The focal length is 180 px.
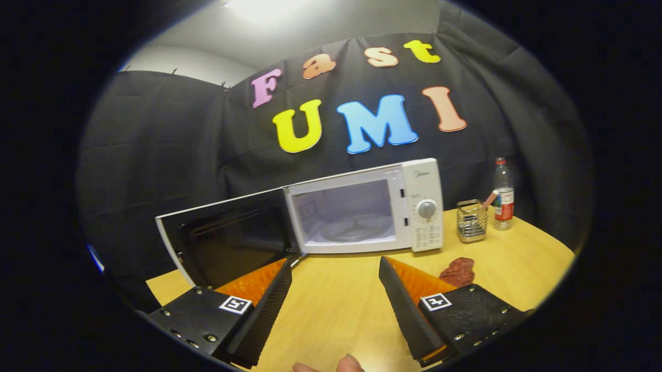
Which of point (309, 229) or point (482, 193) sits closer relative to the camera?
point (309, 229)

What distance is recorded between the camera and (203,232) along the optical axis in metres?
0.233

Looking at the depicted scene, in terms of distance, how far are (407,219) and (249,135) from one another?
1065 millimetres

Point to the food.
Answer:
(458, 271)

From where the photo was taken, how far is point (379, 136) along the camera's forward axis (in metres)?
0.760

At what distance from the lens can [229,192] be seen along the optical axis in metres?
1.025

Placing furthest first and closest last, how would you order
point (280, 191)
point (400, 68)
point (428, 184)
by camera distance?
point (400, 68)
point (280, 191)
point (428, 184)

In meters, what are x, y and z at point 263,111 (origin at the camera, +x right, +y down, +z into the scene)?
(-0.441, -0.558, 1.001)

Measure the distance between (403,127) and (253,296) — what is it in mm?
840

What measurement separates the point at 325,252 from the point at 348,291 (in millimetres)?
163

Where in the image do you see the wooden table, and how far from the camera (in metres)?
(335, 309), 0.231 metres

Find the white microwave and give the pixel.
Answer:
(362, 208)

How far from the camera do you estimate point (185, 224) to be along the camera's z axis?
0.669ft

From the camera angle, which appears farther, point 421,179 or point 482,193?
point 482,193

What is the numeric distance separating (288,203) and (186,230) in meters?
0.265

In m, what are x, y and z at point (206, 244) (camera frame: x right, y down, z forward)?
(-0.213, 0.112, 0.230)

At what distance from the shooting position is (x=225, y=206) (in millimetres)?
286

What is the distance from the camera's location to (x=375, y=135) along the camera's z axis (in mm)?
766

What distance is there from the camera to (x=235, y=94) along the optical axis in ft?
3.612

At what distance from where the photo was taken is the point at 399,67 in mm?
717

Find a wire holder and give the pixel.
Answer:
(471, 222)
